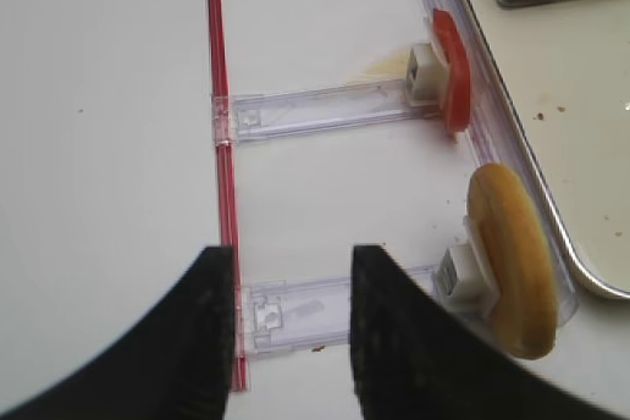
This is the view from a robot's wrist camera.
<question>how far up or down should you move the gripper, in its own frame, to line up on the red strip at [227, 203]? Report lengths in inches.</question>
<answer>The TCP, moving up or down in gripper coordinates to center on the red strip at [227, 203], needs to go 3.8 in down.</answer>
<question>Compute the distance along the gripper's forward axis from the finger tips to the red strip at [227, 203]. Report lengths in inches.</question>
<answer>Along the tool axis, the red strip at [227, 203] sits beyond the tool tip by 9.2 in.</answer>
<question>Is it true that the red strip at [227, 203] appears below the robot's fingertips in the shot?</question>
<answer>Nope.</answer>
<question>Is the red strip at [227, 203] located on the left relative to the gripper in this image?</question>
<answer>Yep</answer>
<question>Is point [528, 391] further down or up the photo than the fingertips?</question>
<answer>In the photo, point [528, 391] appears further down.</answer>
